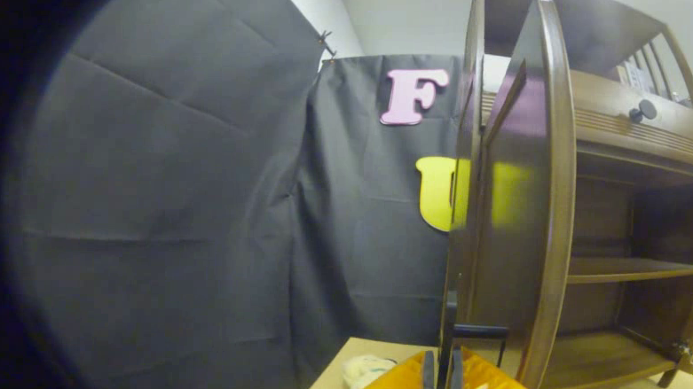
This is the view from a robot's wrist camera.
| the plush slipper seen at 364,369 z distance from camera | 558mm |
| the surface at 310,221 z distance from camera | 1184mm |
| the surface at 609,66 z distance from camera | 540mm |
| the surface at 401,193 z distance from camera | 1127mm |
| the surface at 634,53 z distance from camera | 418mm |
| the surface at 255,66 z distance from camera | 980mm |
